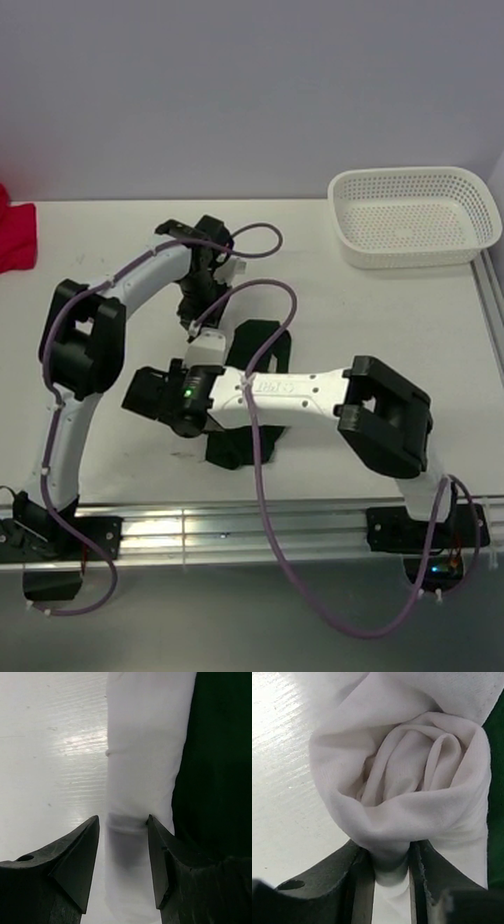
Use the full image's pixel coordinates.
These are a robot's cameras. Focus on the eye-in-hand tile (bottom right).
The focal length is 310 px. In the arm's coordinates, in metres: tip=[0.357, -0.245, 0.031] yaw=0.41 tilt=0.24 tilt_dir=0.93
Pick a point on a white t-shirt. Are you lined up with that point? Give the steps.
White t-shirt: pixel (407, 780)
Where the gripper would land: (394, 829)
Offset right in the picture ≈ 0.007 m
Offset up in the picture ≈ 0.033 m
Picture right, in the arm's axes = (cos(yaw), sin(yaw)) = (cos(0.41), sin(0.41)) = (0.917, 0.399)
Picture up, in the arm's axes = (-sin(yaw), cos(yaw)) = (-0.399, 0.917)
Move = offset right · picture right + offset up · picture up = 0.007 · (0.917, 0.399) + 0.033 · (-0.399, 0.917) = (-0.007, 0.033) m
New position = tip + move = (0.357, -0.245) + (-0.007, 0.033) = (0.350, -0.212) m
Length of the move = √((-0.007)² + 0.033²) = 0.034 m
Lined up (within 0.02 m)? 0.034 ≥ 0.02, so no
